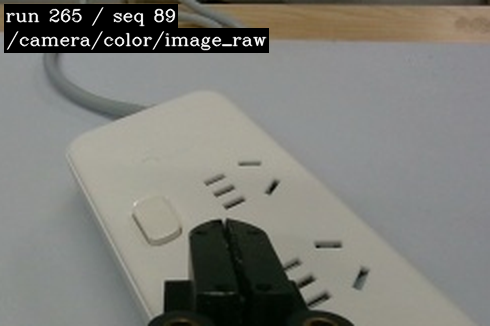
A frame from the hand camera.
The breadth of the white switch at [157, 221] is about 0.012 m.
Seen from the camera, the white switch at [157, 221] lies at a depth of 0.136 m.
